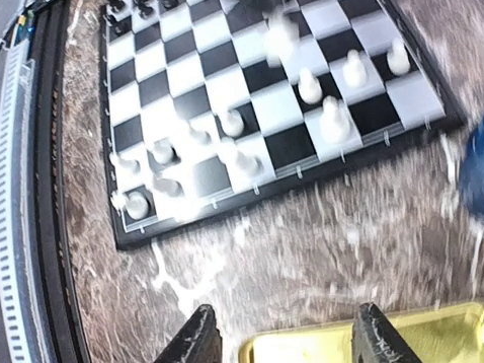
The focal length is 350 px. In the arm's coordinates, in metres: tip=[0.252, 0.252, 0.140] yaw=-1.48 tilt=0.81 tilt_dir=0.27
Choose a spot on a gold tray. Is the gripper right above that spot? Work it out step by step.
Gold tray: at (455, 339)
Going straight down, the gripper lands at: (325, 289)
Error right in the picture: about 0.089 m
Error up in the picture: about -0.042 m
Picture right, in the arm's axes = (cos(yaw), sin(yaw)) = (cos(-1.48), sin(-1.48)) = (0.091, -0.996)
Picture up, in the arm's axes = (-sin(yaw), cos(yaw)) = (0.996, 0.091)
Move = error right * picture right + error up * picture up = 0.089 * (0.091, -0.996) + (-0.042) * (0.996, 0.091) = (-0.034, -0.092) m
Target = tip + move = (0.252, 0.252) + (-0.034, -0.092) = (0.218, 0.160) m
Distance to move = sqrt((-0.034)^2 + (-0.092)^2) = 0.098 m
Lined up (within 0.02 m)? 0.098 >= 0.02, so no
